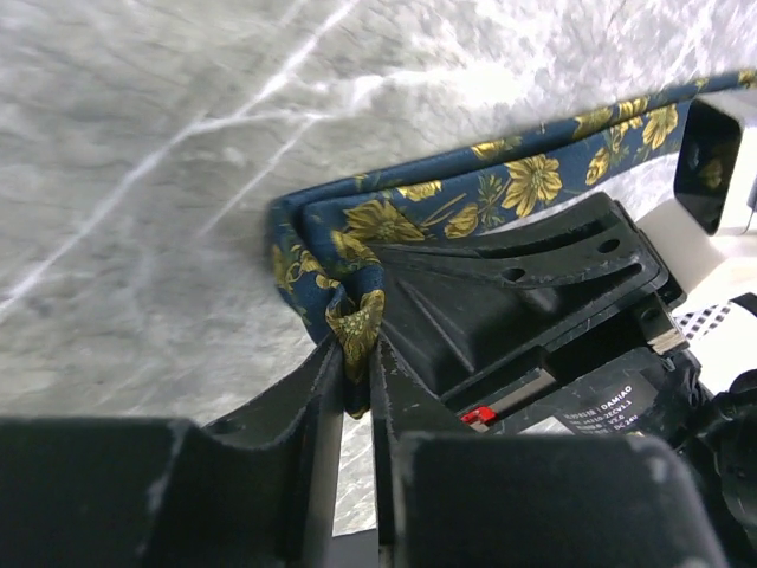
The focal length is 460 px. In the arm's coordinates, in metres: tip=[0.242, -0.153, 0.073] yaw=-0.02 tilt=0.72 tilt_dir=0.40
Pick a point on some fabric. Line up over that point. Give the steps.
Fabric: pixel (464, 192)
Going straight down, the gripper lands at: (323, 309)
Error right in the image ≈ 0.092 m
Error up in the image ≈ 0.013 m
Image right, in the arm's axes = (cos(yaw), sin(yaw)) = (cos(-0.02), sin(-0.02)) = (1.000, -0.020)
Image up, in the arm's axes = (-sin(yaw), cos(yaw)) = (0.020, 1.000)
Move = error right × image right + error up × image up = 0.092 × (1.000, -0.020) + 0.013 × (0.020, 1.000) = (0.092, 0.011) m
Target = tip + move = (0.242, -0.153) + (0.092, 0.011) = (0.334, -0.142) m
Length of the move = √(0.092² + 0.011²) = 0.093 m
Lined up to begin with (within 0.02 m)? 0.093 ≥ 0.02, so no
